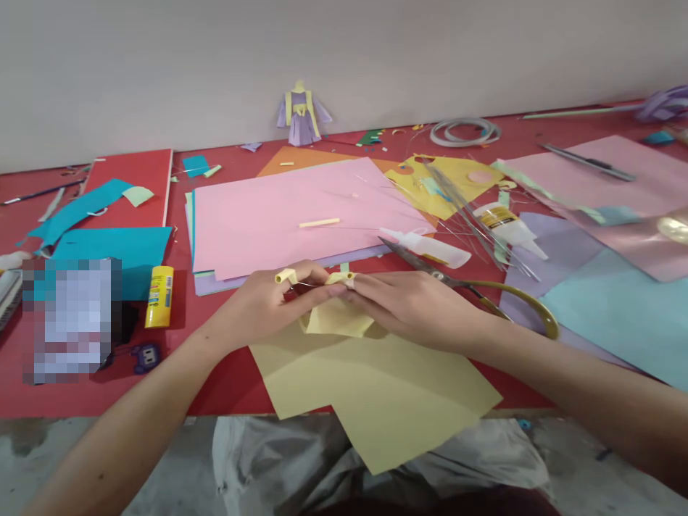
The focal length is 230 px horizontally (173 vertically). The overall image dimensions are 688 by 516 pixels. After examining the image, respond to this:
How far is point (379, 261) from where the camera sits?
30.8 centimetres

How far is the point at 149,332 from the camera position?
0.222 meters

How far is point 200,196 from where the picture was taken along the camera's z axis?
328 millimetres

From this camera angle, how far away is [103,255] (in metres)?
0.246

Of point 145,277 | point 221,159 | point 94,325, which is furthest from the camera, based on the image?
point 221,159

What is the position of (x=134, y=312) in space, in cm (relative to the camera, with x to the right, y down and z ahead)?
(-25.7, 9.2, 22.8)

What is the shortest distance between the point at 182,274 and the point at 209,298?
0.063 m

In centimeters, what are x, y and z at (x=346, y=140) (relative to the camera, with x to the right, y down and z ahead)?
(0.2, -28.7, 43.1)

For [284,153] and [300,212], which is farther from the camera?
[284,153]

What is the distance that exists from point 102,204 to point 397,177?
1.573ft

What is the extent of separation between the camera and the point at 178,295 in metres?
0.250

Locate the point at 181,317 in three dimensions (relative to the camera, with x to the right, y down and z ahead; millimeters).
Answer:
(-193, 97, 236)

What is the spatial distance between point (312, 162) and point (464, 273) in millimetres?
314

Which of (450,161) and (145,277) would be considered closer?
(145,277)

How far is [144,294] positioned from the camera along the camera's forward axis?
0.240 m

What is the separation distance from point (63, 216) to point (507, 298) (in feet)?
2.069

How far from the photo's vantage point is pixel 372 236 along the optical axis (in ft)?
1.040

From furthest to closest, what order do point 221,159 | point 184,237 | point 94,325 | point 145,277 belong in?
point 221,159 > point 184,237 > point 145,277 > point 94,325

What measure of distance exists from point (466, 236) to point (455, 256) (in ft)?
0.211

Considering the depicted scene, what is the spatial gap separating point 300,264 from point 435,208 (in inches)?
9.81

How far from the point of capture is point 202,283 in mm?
258

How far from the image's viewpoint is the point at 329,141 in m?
0.425

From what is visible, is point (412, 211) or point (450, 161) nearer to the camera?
point (412, 211)
